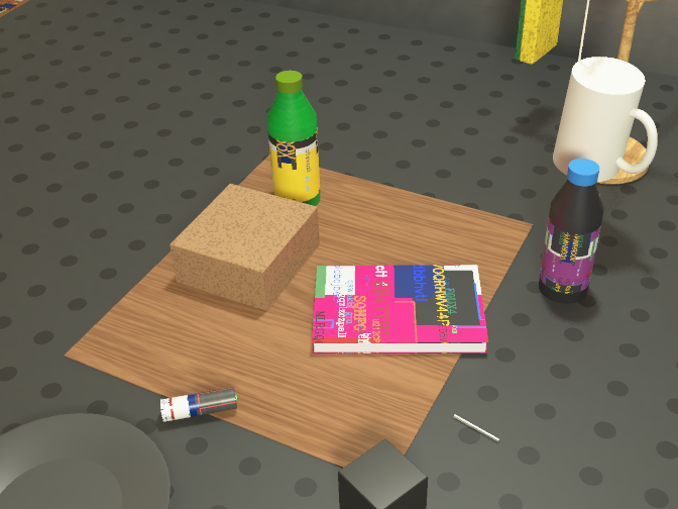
<question>Can you tell if the battery @ (198, 404) is closer to the camera than the bottle @ (294, 141)? Reply YES or NO.</question>
<answer>YES</answer>
<question>From this vantage point, how far off is the book @ (399, 310)?</question>
<answer>93.3 centimeters</answer>
<question>Of the surface at (574, 306) and the surface at (325, 210), which lies nearer to the camera?</question>
<answer>the surface at (574, 306)</answer>
<question>Estimate depth: the box @ (246, 245).</question>
<answer>96.1 centimeters</answer>
<question>Say the depth of the surface at (413, 298).</question>
<answer>94.7 centimeters</answer>
<question>Which of the surface at (599, 121) or the surface at (561, 92) is the shorter distance from the camera?</question>
<answer>the surface at (599, 121)</answer>
